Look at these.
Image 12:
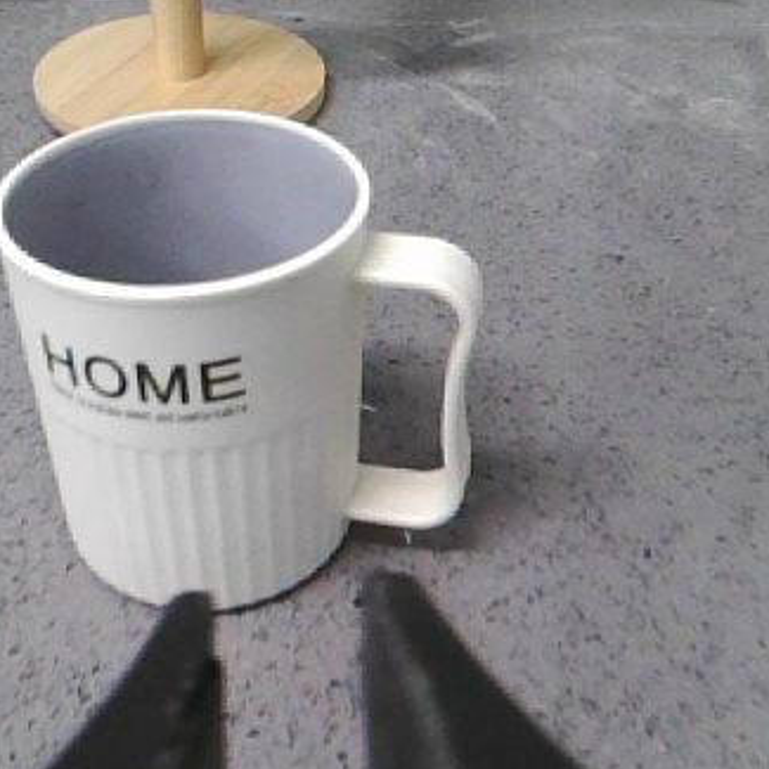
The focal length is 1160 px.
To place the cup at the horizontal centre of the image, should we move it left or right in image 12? Right
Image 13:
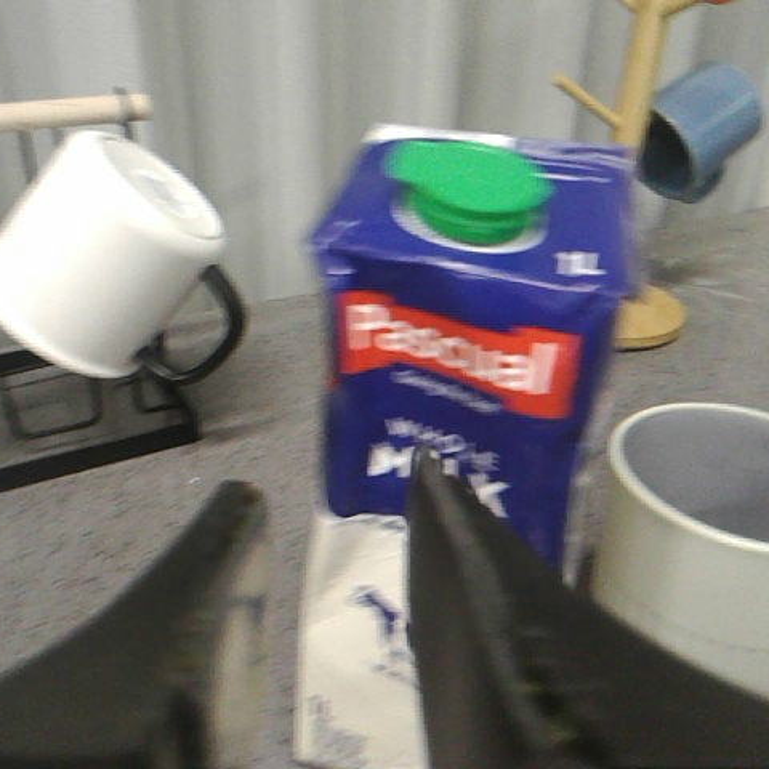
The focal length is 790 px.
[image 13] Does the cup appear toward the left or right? Left
